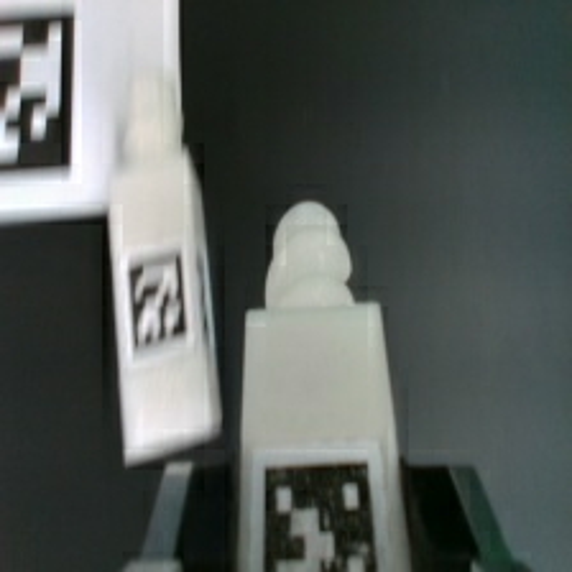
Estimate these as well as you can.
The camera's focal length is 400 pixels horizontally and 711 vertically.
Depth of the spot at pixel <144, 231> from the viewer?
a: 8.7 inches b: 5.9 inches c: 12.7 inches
b
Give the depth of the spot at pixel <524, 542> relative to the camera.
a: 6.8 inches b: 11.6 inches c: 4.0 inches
a
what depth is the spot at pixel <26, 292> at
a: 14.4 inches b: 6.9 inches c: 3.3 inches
b
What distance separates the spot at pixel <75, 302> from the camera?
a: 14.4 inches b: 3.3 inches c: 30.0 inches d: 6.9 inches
d
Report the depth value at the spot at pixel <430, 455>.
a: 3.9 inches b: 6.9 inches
b
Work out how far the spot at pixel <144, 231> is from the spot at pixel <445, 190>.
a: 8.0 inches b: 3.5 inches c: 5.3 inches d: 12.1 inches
c
